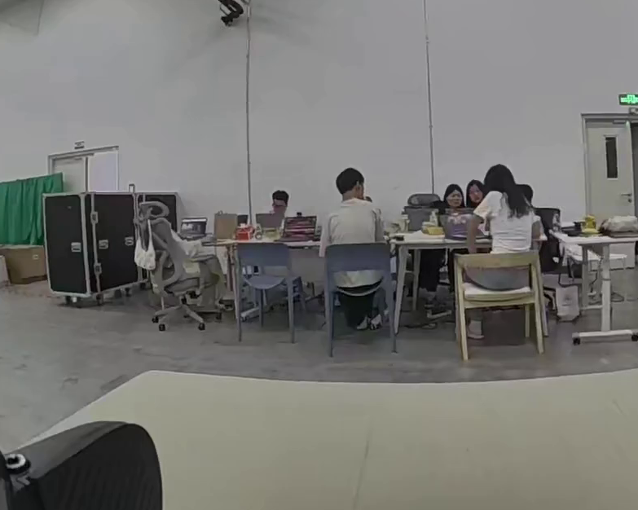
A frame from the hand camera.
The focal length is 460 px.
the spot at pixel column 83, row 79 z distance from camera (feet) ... 23.2
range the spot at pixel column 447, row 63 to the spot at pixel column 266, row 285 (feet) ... 12.9
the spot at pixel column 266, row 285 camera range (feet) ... 12.3
